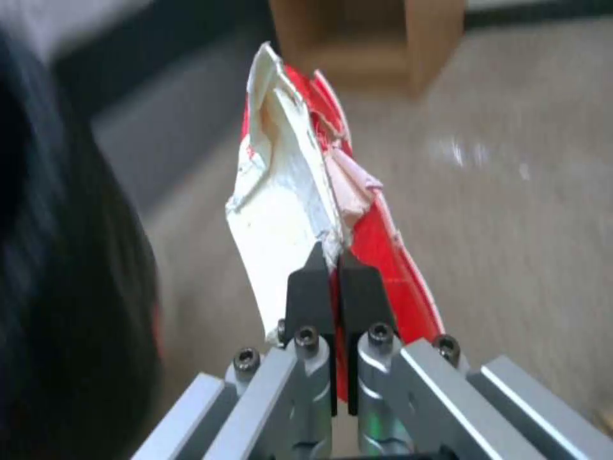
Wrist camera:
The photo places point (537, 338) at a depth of 0.331 m.
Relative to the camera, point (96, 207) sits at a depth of 0.204 m.
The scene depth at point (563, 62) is 0.636 m.
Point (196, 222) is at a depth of 0.683 m.
